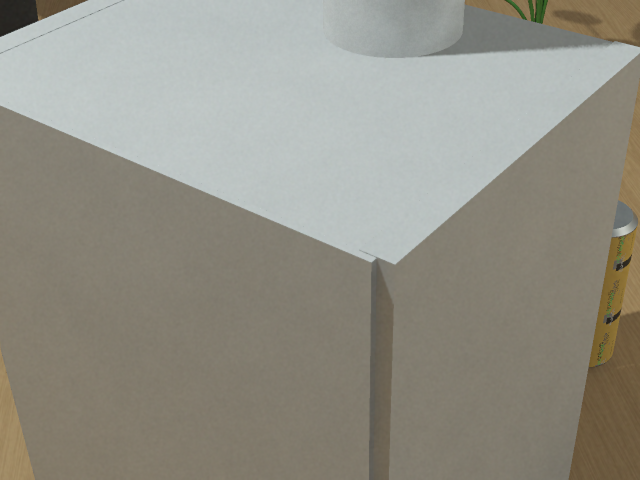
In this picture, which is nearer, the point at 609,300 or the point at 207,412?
the point at 207,412

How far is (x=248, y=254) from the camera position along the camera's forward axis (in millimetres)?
423

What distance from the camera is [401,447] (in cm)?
44.3

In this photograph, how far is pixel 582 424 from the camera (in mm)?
758

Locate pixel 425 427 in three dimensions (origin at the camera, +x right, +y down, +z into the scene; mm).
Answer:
(47, 84, 458)

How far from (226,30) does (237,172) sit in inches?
5.92

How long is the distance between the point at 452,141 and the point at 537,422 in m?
0.22

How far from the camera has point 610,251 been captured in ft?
2.42

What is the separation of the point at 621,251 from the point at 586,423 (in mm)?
131

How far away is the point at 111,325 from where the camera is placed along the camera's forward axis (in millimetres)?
524

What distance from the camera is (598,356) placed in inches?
31.36

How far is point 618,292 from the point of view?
76.5 cm

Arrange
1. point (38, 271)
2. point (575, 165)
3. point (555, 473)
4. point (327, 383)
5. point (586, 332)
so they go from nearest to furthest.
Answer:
1. point (327, 383)
2. point (575, 165)
3. point (38, 271)
4. point (586, 332)
5. point (555, 473)

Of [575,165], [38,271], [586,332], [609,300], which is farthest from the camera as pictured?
[609,300]

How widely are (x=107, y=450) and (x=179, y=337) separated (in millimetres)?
146

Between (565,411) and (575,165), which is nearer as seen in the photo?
(575,165)

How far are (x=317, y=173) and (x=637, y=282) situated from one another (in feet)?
1.80

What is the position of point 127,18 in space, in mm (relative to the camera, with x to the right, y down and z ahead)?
(-108, -125, 572)

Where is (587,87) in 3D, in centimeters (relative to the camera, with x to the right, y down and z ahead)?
(12.9, -7.4, 49.1)

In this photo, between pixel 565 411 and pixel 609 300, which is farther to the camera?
pixel 609 300

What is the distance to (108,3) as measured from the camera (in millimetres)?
590

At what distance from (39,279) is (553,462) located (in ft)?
1.14

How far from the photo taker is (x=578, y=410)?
67.0cm
